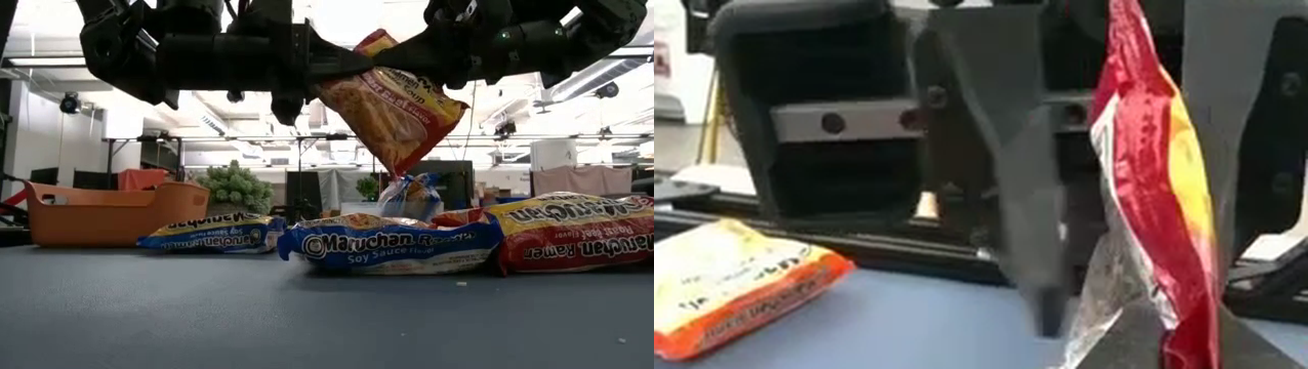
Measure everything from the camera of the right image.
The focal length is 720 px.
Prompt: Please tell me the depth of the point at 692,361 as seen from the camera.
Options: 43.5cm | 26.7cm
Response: 43.5cm

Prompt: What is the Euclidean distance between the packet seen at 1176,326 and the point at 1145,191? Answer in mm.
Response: 20mm.

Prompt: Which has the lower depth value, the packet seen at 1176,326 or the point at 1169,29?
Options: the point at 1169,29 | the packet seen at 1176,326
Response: the packet seen at 1176,326

